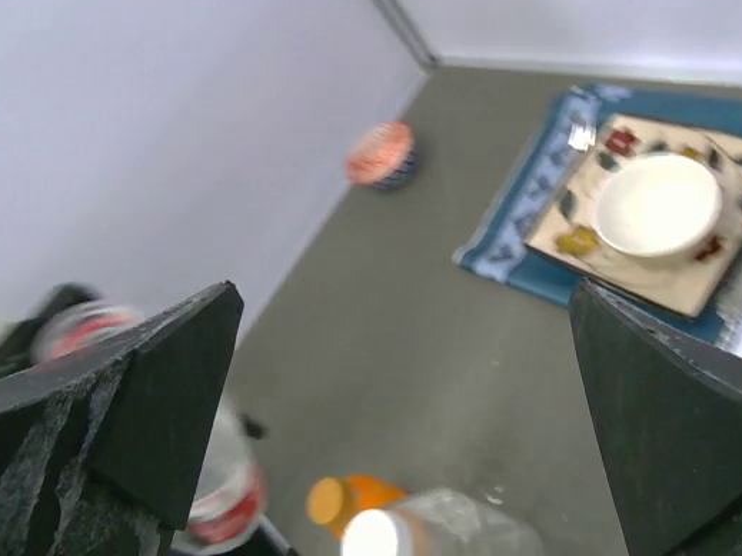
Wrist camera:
The white cap @ column 376, row 533 doesn't move, so does the orange bottle @ column 338, row 499 have to travel farther from the camera or closer to the camera to get to it? Closer.
Which way along the left-right axis of the frame is the white cap @ column 376, row 533 from the hand? Left.
Determine whether the gripper lies to the right or left of the orange bottle @ column 338, row 499 in image coordinates. Right.
